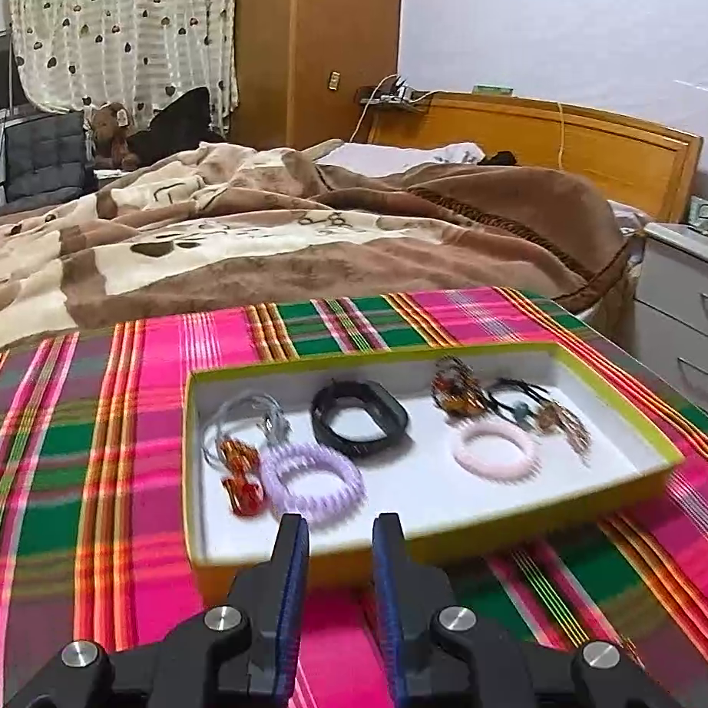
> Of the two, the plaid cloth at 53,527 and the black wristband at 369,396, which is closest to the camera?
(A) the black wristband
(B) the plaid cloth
B
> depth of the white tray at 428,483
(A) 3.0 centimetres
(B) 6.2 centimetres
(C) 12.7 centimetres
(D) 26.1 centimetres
D
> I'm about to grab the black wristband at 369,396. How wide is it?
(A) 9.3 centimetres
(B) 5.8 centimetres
B
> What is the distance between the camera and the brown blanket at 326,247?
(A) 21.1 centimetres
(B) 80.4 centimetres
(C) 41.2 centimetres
B
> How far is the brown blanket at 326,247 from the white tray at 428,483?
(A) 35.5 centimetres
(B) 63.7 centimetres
B
